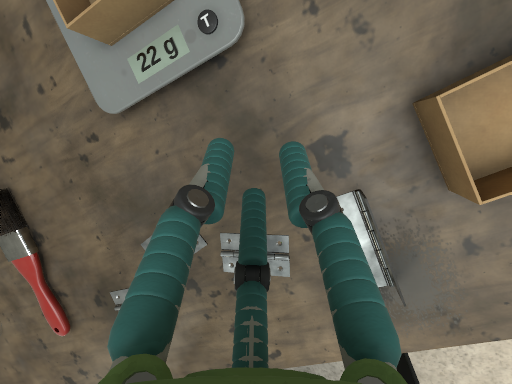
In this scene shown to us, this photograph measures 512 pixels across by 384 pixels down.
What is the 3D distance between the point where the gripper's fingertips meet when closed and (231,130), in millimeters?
131

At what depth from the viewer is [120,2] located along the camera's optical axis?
0.19 meters

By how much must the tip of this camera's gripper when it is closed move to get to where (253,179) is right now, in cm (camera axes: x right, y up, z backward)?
(-0.2, 0.7, -12.4)

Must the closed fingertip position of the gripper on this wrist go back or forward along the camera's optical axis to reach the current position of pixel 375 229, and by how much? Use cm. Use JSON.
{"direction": "forward", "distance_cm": 7.9}

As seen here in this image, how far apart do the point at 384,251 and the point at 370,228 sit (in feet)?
0.10

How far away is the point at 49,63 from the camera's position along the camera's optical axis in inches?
10.95

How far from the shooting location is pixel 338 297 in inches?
2.56

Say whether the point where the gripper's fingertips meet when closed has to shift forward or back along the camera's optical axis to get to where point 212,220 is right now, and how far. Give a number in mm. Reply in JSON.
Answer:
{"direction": "back", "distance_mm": 33}

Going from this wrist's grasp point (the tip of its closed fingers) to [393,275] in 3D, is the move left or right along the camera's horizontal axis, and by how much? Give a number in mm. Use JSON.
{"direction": "right", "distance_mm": 114}

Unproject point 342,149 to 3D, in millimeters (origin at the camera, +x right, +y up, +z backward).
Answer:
(78, 38, -227)

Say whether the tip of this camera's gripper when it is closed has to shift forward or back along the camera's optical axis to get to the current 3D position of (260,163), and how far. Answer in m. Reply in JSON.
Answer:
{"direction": "forward", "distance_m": 0.118}

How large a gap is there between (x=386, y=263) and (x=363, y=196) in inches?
2.98

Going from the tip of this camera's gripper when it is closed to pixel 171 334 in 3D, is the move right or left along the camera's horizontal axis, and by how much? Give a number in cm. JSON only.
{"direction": "left", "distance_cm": 2.0}

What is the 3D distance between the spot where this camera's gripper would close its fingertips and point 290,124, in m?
0.12

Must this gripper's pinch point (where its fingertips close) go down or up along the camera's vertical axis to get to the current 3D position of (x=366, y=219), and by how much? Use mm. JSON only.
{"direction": "down", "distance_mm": 31}

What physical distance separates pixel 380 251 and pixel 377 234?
0.04m

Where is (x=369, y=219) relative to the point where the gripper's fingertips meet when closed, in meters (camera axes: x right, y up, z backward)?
(0.104, -0.031, -0.100)

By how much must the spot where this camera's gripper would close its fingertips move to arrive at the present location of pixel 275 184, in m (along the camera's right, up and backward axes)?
(0.019, 0.001, -0.120)

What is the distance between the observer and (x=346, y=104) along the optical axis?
0.22 metres

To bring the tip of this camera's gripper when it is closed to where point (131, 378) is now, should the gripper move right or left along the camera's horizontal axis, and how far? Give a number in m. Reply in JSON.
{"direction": "left", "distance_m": 0.023}
